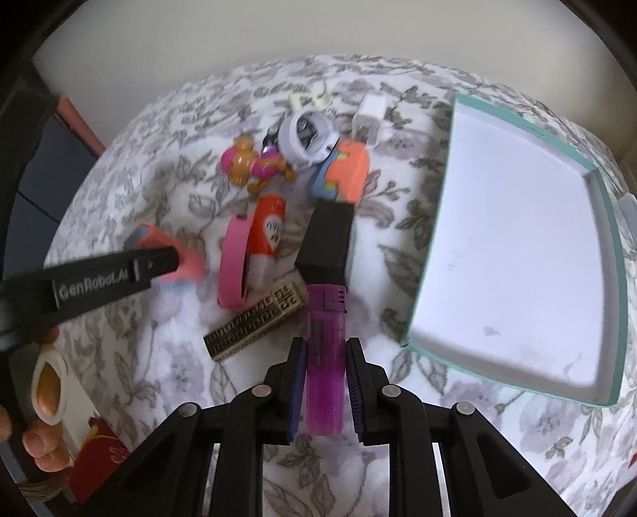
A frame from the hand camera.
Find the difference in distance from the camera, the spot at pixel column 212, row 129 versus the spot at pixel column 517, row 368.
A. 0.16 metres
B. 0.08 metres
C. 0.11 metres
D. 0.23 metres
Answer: A
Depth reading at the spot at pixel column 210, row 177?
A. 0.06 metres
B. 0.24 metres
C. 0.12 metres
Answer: B
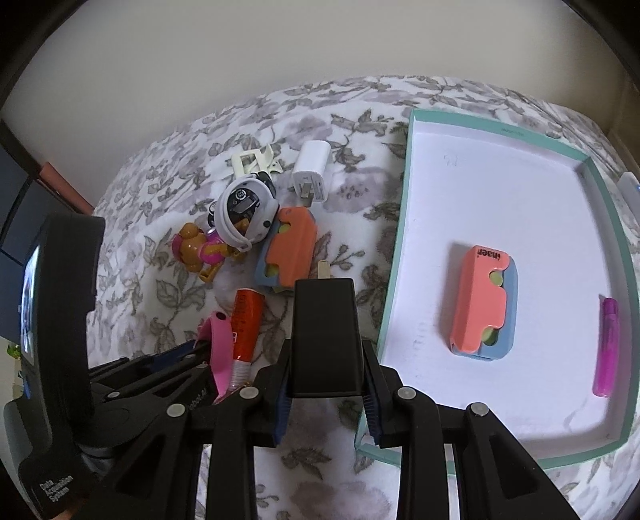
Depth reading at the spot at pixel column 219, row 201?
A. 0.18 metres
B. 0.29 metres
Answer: A
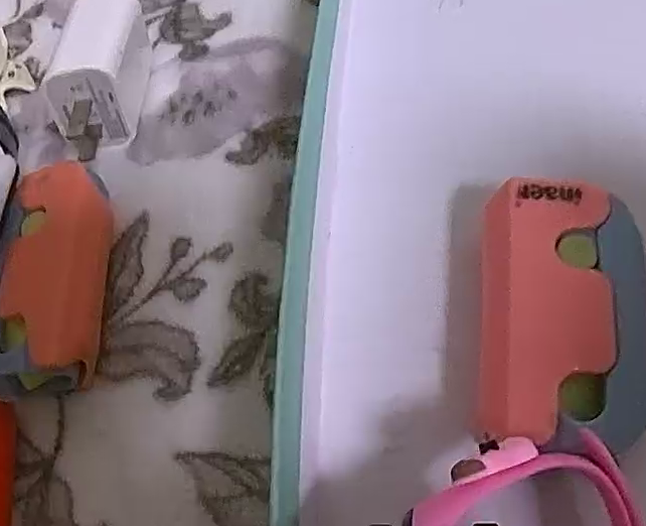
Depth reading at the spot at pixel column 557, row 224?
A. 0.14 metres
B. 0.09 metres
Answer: A
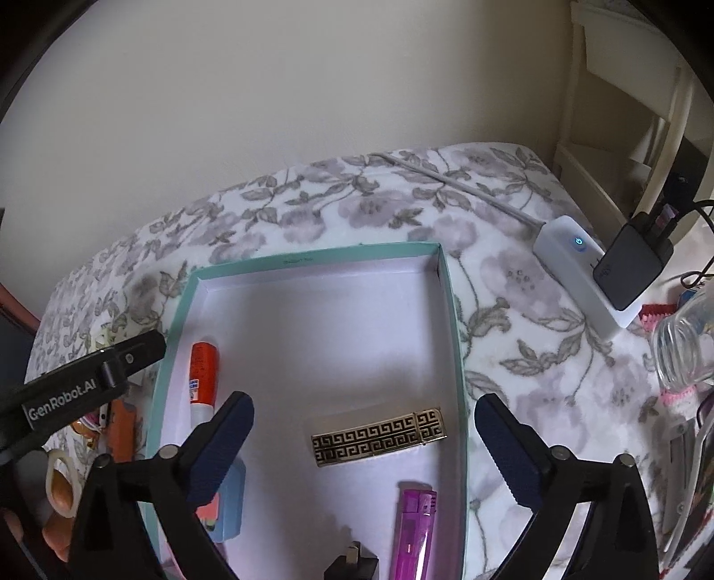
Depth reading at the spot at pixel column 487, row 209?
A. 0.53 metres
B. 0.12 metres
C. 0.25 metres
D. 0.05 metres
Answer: C
